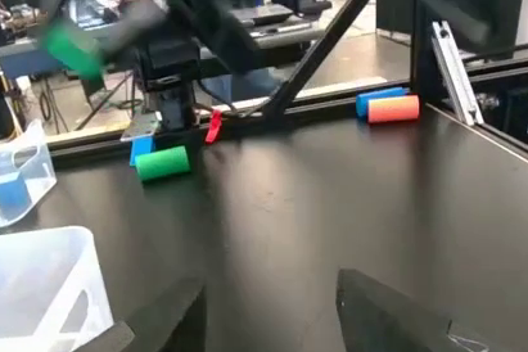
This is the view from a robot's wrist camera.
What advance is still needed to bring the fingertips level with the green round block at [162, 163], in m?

0.377 m.

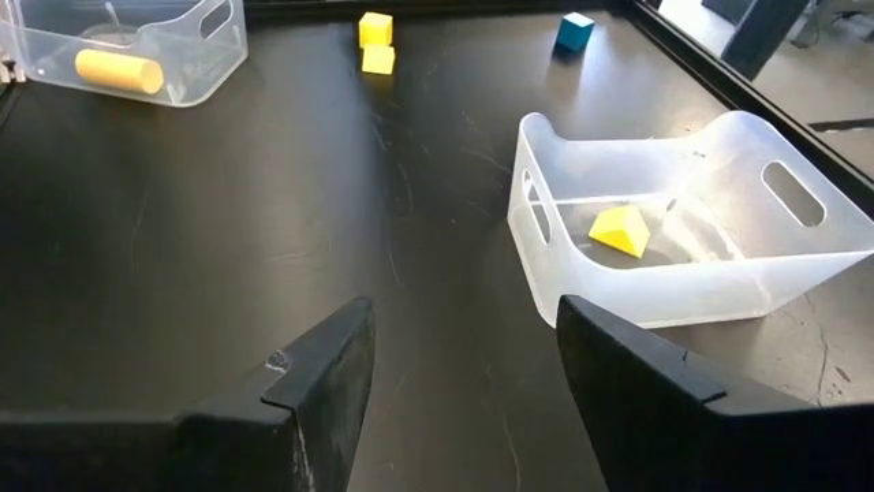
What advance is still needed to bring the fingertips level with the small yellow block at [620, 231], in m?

0.224 m.

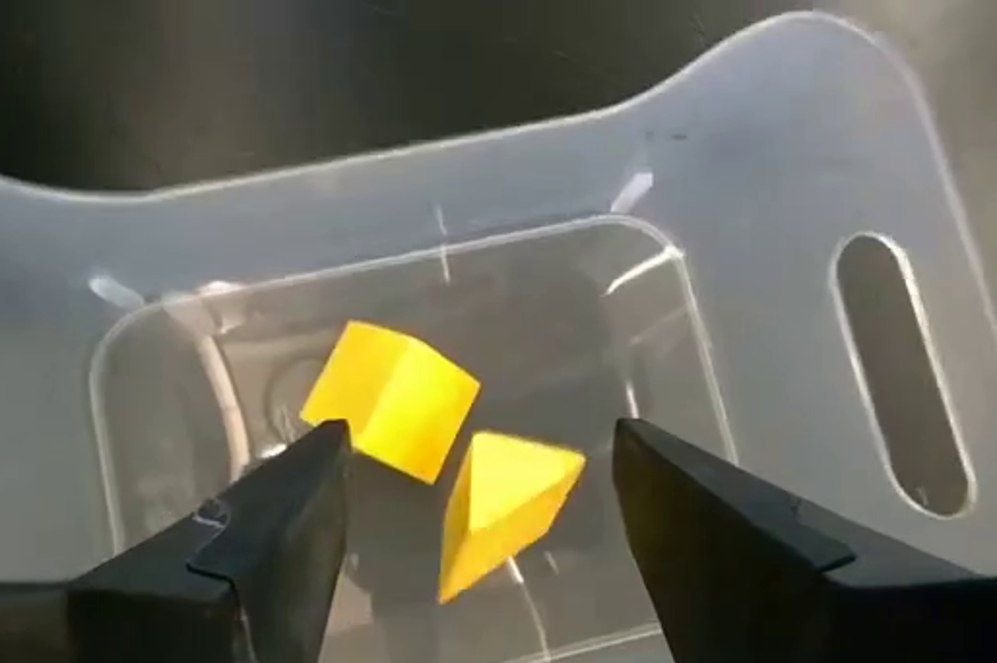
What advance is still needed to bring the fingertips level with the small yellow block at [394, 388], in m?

0.054 m.

